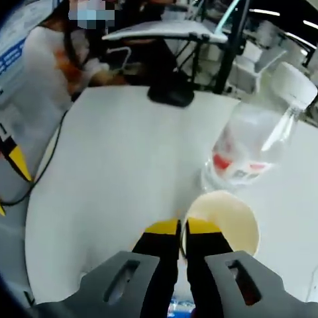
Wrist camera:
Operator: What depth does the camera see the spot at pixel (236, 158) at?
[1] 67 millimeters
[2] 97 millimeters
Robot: [2] 97 millimeters
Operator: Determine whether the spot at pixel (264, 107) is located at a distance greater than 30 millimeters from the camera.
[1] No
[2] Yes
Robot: [2] Yes
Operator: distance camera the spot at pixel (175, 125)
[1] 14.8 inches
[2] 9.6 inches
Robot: [2] 9.6 inches
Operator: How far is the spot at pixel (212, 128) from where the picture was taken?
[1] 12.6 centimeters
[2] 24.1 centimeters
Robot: [2] 24.1 centimeters
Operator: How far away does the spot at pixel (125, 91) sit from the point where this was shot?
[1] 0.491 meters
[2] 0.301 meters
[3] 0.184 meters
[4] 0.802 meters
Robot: [2] 0.301 meters
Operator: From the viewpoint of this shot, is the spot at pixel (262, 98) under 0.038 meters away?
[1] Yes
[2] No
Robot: [2] No
